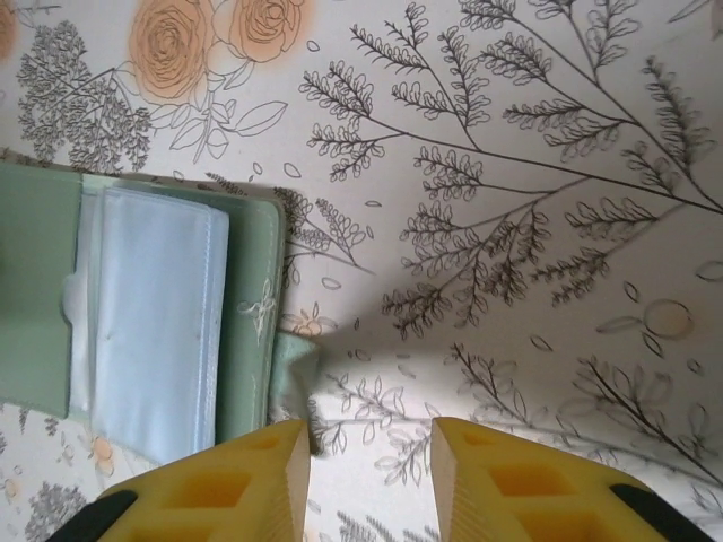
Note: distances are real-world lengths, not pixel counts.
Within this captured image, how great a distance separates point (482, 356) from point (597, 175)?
0.172 feet

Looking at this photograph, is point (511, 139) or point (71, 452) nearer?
point (511, 139)

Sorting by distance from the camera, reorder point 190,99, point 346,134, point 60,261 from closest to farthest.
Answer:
point 346,134 → point 190,99 → point 60,261

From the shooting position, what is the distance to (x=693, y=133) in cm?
9.4

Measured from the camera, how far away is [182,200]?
5.57 inches

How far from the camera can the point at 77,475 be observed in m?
0.195

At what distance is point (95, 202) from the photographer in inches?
6.62

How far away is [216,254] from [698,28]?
130 millimetres

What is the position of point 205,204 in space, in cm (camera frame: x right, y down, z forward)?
(-5.3, -2.2, 14.7)

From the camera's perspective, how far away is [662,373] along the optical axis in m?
0.100

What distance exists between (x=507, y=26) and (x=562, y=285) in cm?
6.5

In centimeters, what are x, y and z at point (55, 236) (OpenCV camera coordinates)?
(-12.7, -1.4, 18.0)

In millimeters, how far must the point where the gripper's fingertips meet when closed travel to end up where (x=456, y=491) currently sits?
26

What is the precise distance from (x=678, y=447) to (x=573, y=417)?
2.2 centimetres

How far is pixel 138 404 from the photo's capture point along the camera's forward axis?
0.159 m

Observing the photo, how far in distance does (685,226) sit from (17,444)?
0.930 ft

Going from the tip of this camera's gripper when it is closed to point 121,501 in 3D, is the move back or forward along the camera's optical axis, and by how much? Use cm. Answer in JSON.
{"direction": "back", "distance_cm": 3.3}

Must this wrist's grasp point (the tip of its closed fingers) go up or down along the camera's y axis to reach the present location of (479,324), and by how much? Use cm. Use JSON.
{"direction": "up", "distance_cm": 2.1}

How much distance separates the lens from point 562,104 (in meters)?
0.104

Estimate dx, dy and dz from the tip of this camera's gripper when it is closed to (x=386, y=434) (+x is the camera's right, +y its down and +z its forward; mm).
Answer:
(5, 13, 37)

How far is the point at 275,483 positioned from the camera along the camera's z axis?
0.065 metres

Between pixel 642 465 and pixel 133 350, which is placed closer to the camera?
pixel 642 465

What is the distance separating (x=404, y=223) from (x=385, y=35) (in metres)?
0.052

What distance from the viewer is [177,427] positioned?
6.12 inches

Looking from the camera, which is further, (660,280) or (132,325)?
(132,325)

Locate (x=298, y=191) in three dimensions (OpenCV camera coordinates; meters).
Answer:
(-0.020, -0.024, 0.136)

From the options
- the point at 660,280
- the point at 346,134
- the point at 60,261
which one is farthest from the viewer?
the point at 60,261
